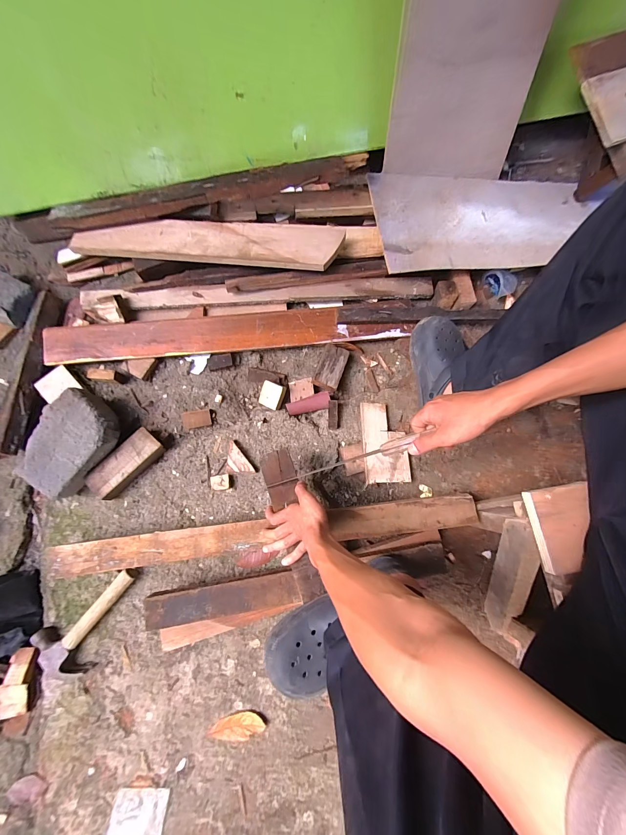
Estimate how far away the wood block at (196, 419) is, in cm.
72.6
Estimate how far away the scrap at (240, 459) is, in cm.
70.1
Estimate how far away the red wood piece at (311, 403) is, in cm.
72.6
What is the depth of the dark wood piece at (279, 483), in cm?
58.1
